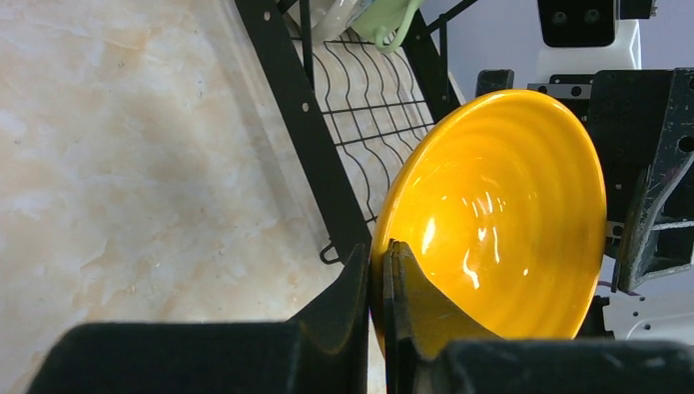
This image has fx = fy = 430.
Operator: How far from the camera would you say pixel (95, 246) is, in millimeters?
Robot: Roughly 312 mm.
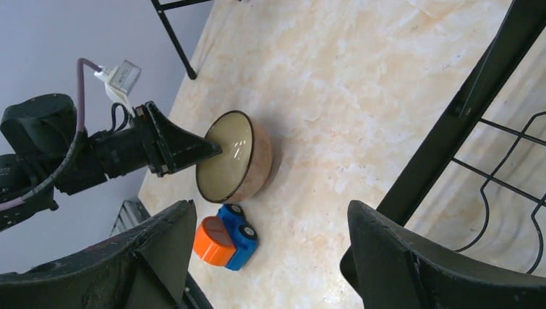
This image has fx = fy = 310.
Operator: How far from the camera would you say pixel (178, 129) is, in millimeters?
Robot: Roughly 432 mm.
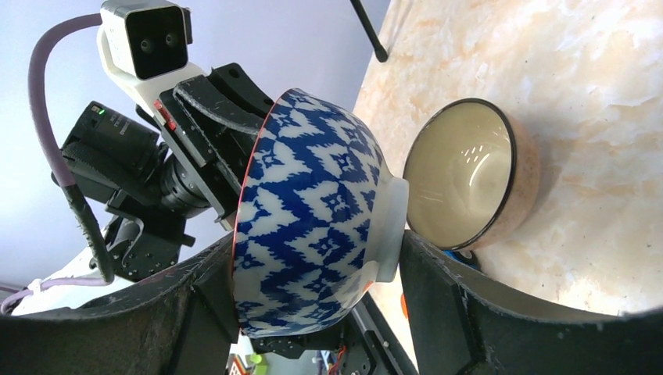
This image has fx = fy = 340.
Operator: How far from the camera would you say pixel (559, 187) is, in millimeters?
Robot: Roughly 263 mm.
